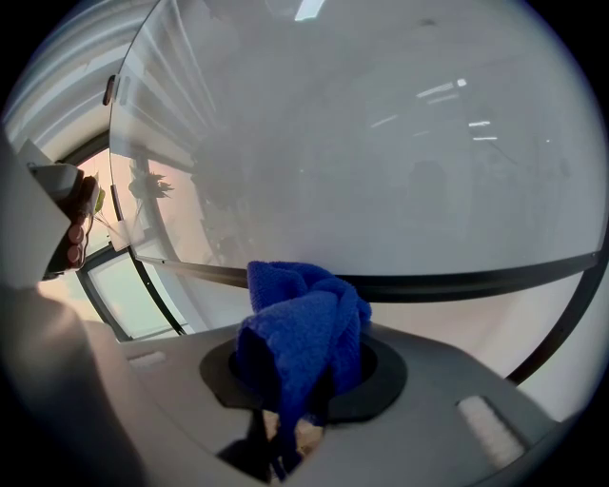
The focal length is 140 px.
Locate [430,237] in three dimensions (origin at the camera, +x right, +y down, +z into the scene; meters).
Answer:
(0.072, -0.003, 0.068)

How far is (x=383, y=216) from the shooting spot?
0.075 metres

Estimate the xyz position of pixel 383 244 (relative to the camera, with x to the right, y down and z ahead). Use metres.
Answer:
(0.047, 0.002, 0.079)

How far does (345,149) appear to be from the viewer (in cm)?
6.9

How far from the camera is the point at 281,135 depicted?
3.10 inches

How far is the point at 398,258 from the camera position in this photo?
0.079m

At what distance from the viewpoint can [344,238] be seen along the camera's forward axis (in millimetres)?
87

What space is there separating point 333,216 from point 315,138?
0.156 feet

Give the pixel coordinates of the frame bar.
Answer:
[458,282]

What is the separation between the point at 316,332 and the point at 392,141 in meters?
0.102

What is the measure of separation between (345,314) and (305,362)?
0.106 ft

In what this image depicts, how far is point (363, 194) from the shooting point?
0.244 ft

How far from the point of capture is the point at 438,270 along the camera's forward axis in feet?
0.231

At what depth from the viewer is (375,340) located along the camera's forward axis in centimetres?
6.2

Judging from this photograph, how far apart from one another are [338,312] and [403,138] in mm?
99

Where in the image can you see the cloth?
[305,323]
